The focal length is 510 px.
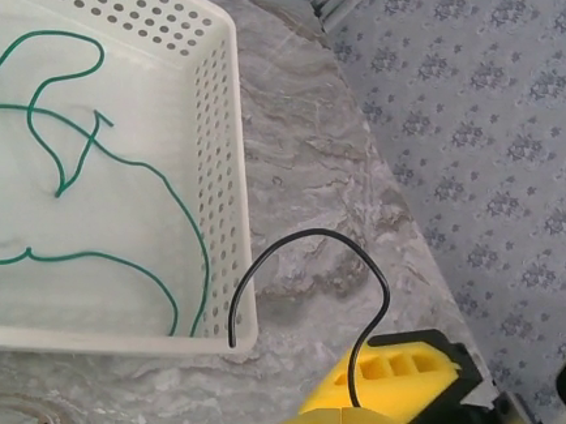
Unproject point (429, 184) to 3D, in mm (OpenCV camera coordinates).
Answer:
(233, -43, 797)

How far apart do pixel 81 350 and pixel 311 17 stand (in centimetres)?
64.2

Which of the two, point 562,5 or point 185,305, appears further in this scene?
point 562,5

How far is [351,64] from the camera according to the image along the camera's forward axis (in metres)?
0.86

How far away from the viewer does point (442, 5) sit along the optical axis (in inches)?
29.09

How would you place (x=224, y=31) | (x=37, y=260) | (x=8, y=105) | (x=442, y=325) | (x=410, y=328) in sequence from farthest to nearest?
(x=442, y=325) > (x=410, y=328) > (x=224, y=31) > (x=8, y=105) > (x=37, y=260)

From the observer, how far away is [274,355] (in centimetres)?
48.1

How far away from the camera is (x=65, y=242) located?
405mm

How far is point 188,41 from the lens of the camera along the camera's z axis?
537 millimetres

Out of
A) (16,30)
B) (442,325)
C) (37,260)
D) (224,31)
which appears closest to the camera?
(37,260)

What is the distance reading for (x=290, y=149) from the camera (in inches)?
24.67

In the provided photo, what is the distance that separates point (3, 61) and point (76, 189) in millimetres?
118

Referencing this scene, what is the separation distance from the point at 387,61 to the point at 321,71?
13.7 cm

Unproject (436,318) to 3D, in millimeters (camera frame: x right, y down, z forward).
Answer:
(206, 144, 665)

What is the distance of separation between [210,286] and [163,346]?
0.345ft

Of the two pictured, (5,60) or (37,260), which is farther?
(5,60)

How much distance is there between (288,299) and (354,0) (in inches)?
21.29

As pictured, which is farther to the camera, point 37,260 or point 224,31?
point 224,31

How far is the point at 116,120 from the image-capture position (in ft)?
1.58

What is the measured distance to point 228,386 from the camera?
1.438ft

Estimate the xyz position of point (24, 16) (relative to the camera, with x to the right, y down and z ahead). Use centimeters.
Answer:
(-22.0, -16.7, 47.0)

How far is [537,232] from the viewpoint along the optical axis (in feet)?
2.27

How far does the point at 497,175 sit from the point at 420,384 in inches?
23.64
